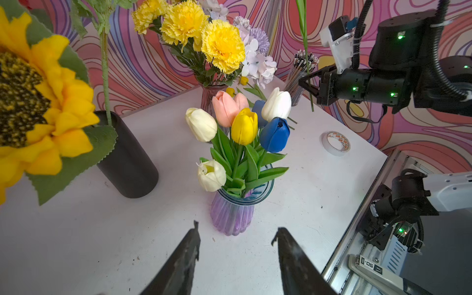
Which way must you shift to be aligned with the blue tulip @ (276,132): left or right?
right
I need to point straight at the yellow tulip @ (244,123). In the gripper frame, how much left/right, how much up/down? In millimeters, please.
9 mm right and 22 mm up
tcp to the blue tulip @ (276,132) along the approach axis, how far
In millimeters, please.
106 mm
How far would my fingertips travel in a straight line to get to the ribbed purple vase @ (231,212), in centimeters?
23.4 cm
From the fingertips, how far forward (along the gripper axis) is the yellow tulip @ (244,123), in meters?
0.119 m
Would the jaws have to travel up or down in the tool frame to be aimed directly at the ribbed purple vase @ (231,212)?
down
